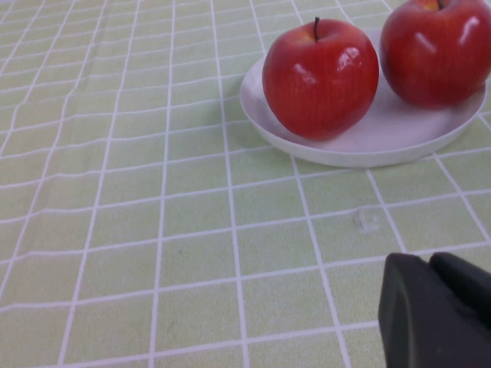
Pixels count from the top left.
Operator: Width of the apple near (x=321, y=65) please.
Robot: 8.0 cm
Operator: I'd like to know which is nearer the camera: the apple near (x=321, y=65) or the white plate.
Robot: The apple
